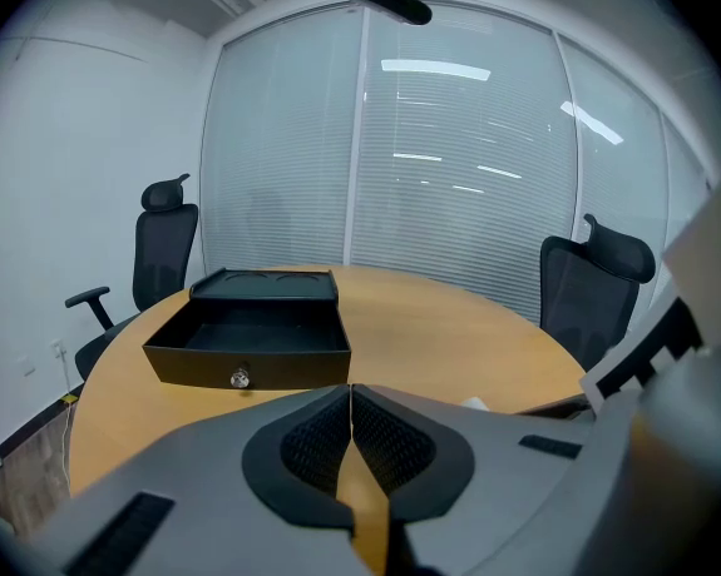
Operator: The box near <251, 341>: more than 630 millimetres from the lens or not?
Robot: no
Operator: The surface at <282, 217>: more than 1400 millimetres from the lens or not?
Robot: no
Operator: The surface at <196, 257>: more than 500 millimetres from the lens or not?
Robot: yes
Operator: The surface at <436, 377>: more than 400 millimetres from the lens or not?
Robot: no
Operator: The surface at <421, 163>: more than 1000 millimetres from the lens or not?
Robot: no
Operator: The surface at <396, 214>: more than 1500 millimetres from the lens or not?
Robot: no
